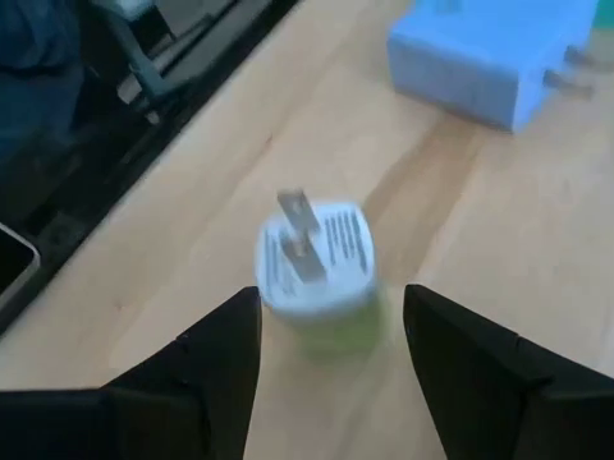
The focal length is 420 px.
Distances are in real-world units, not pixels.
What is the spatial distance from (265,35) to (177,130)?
0.257 feet

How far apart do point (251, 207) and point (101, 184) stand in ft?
0.263

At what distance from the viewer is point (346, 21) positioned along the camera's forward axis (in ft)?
0.723

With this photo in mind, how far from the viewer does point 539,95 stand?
0.149m

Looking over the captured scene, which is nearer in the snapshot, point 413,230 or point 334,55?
point 413,230

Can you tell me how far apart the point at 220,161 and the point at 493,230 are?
116 millimetres

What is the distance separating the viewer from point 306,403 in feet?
0.393

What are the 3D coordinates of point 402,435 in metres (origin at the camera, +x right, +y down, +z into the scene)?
(0.025, 0.054, 0.109)

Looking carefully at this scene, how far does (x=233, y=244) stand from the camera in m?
0.158

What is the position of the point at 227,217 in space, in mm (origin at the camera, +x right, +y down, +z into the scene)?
(-32, -5, 167)

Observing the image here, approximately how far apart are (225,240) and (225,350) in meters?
0.094

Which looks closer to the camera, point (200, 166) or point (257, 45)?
point (200, 166)

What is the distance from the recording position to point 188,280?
0.508 ft

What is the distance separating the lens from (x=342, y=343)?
4.99 inches

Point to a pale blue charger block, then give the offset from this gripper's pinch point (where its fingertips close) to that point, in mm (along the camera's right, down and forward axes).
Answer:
(485, 58), offset (52, -77, 32)

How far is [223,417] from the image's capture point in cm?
6.8

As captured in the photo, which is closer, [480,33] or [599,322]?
[599,322]

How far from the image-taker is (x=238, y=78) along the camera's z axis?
0.714 feet
